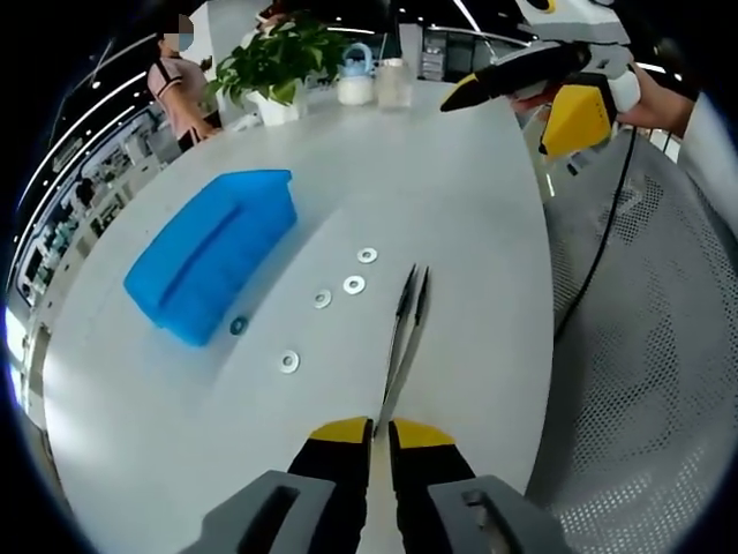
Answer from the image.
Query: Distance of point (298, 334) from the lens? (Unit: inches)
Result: 6.2 in
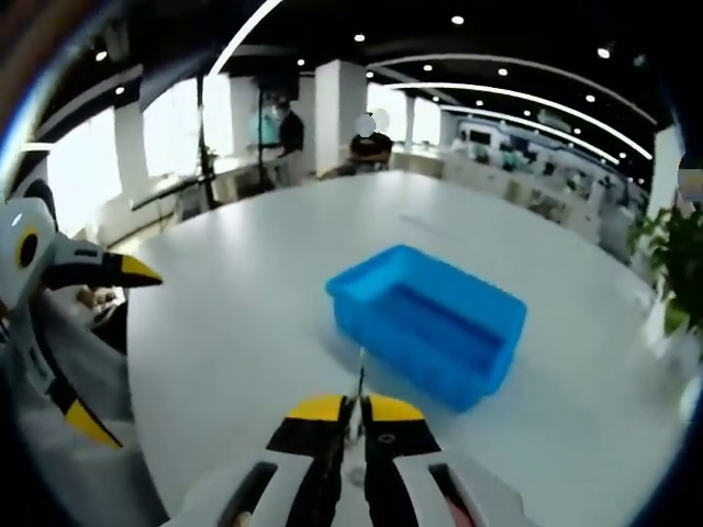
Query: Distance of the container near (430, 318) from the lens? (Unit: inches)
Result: 9.8 in
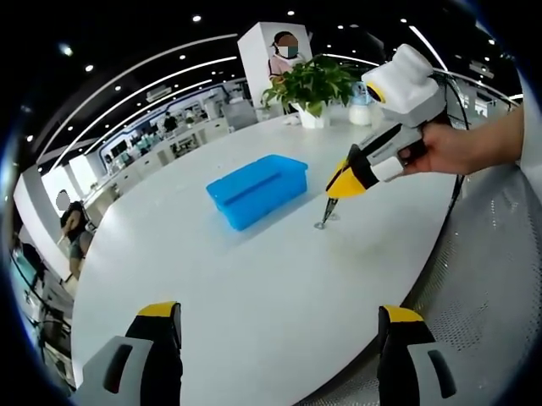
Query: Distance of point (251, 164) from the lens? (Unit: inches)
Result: 14.5 in
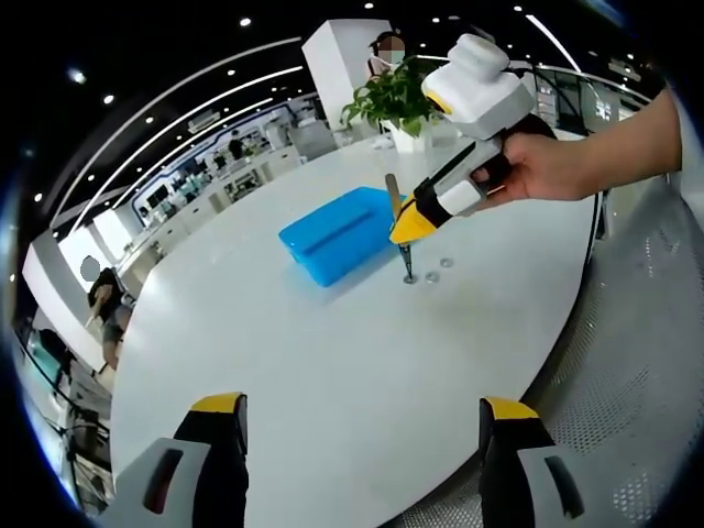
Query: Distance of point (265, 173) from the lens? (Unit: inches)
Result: 92.7 in
